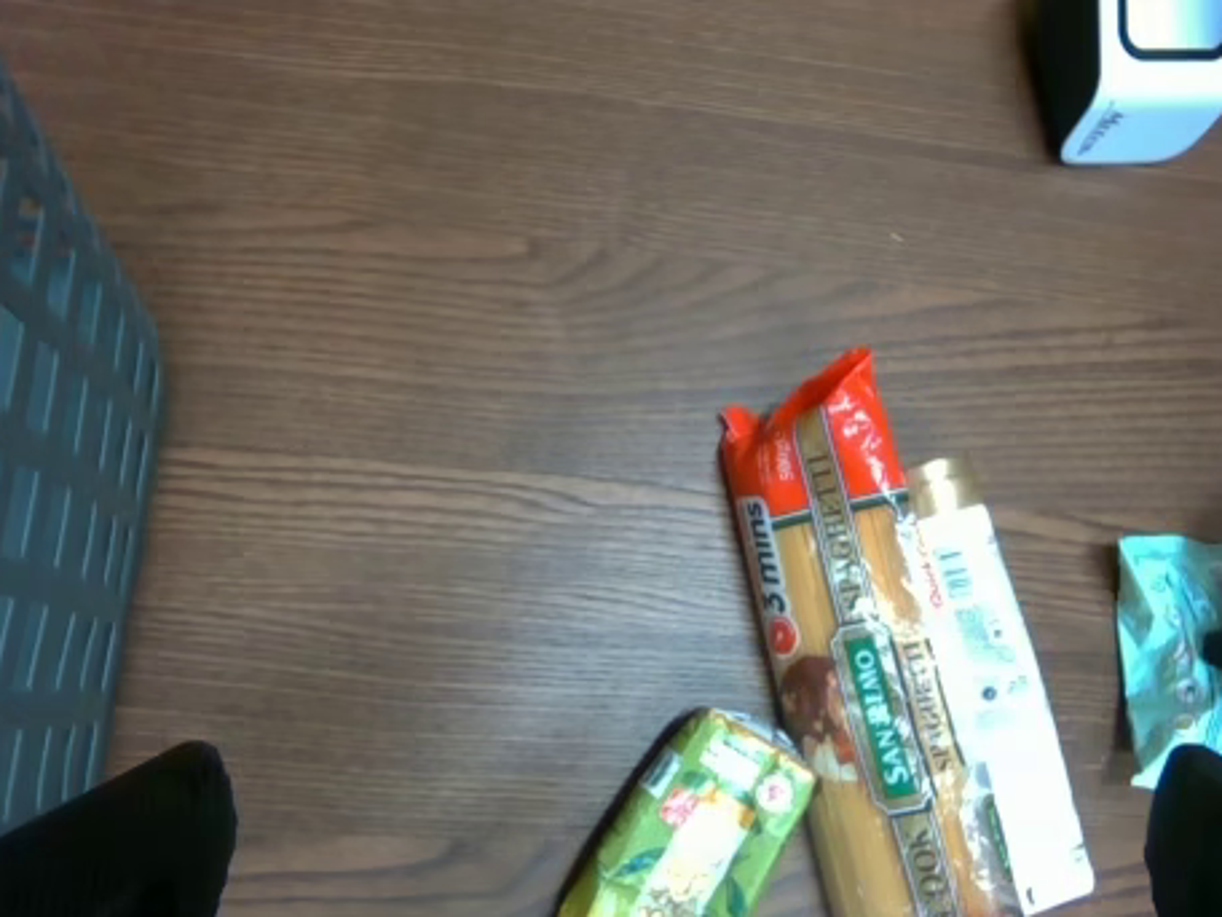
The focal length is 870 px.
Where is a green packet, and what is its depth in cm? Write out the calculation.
Pixel: (657, 907)
Edges: (613, 823), (756, 897)
Size in the image = sqrt((756 - 613)**2 + (897 - 823)**2) = 161 px
Actual size ~ 6.5 cm
Depth = focal length * actual size / size in the image = 870 * 6.5 / 161 = 35.1 cm
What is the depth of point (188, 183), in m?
0.419
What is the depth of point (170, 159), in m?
0.421
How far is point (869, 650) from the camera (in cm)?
37.2
